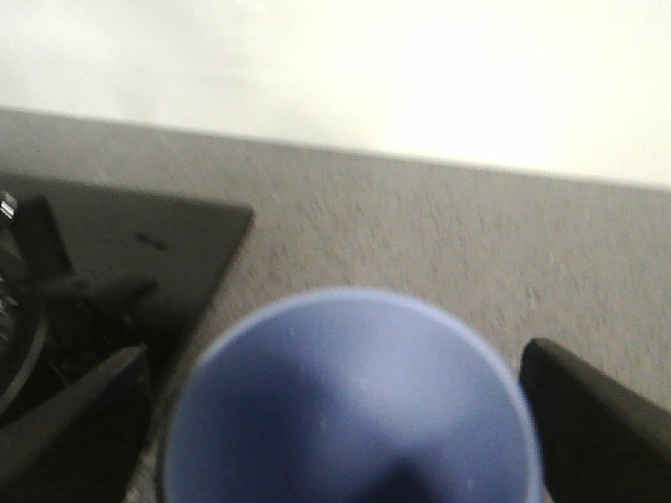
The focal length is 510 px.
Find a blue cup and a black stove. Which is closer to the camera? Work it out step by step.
Blue cup: pixel (346, 395), depth ≈ 12.9 cm
Black stove: pixel (110, 271), depth ≈ 29.2 cm
Depths: 12.9 < 29.2
Closer to the camera: blue cup
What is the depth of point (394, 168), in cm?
40.0
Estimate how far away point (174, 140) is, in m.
0.42
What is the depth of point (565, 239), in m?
0.34
